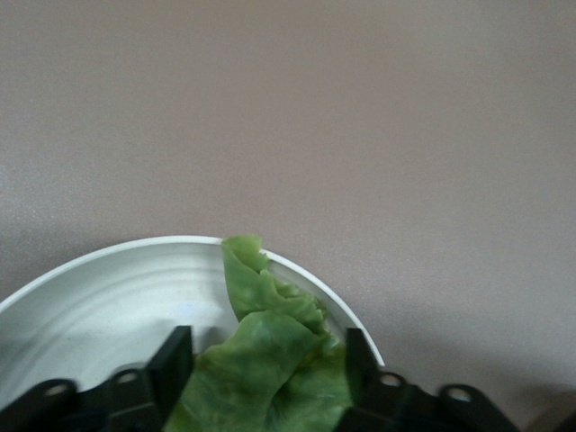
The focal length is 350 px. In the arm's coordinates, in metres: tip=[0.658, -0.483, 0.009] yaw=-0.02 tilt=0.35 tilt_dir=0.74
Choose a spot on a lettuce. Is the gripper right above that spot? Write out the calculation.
Lettuce: at (271, 352)
Spot straight below the gripper: (268, 351)
Offset right in the image ~ -0.002 m
Offset up in the image ~ 0.004 m
Image right, in the arm's axes = (cos(yaw), sin(yaw)) = (cos(-0.02), sin(-0.02)) = (1.000, -0.020)
Image up, in the arm's axes = (-sin(yaw), cos(yaw)) = (0.020, 1.000)
Move = offset right * image right + offset up * image up = -0.002 * (1.000, -0.020) + 0.004 * (0.020, 1.000) = (-0.002, 0.004) m
Goal = tip + move = (0.658, -0.483) + (-0.002, 0.004) = (0.656, -0.479) m
Distance to move = sqrt((-0.002)**2 + 0.004**2) = 0.004 m
Lined up (within 0.02 m)? 0.004 < 0.02, so yes
